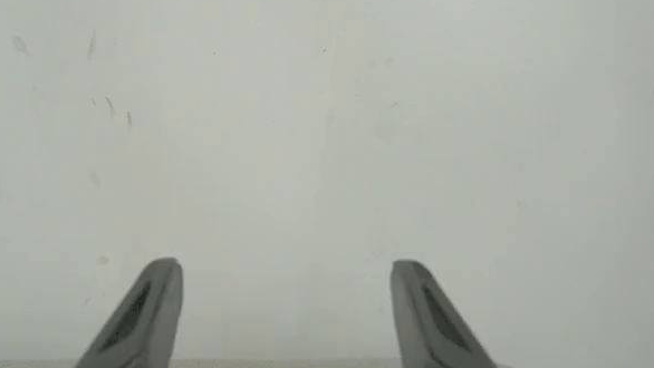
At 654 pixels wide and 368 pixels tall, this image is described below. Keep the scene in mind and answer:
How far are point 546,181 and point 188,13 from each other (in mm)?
434

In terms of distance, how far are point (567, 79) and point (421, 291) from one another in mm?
592

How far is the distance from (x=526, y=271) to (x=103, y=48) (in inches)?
21.08

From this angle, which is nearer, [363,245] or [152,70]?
[152,70]

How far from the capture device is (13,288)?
1.796ft

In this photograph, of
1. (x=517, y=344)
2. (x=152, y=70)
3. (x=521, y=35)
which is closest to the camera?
(x=152, y=70)

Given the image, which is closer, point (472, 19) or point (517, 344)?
point (472, 19)

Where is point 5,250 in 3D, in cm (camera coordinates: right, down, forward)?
(-32.8, 6.7, 53.5)

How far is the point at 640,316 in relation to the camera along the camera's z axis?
0.74 m

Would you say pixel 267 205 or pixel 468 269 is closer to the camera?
pixel 267 205

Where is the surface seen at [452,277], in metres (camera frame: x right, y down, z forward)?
(0.145, 0.110, 0.657)

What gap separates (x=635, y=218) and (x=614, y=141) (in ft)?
0.36

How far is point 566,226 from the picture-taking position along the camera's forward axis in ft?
2.22

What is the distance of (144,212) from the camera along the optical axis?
0.56 meters

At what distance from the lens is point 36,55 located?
49.4 cm

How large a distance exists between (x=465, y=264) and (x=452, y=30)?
10.53 inches

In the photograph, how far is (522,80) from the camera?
2.000ft

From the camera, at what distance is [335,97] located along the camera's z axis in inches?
22.41

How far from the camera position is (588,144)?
650mm

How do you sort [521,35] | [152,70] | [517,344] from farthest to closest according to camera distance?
[517,344] > [521,35] > [152,70]

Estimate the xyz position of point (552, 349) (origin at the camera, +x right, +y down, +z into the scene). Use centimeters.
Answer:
(29.0, 21.5, 72.6)

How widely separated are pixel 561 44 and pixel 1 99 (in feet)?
1.86

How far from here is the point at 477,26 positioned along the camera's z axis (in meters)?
0.58
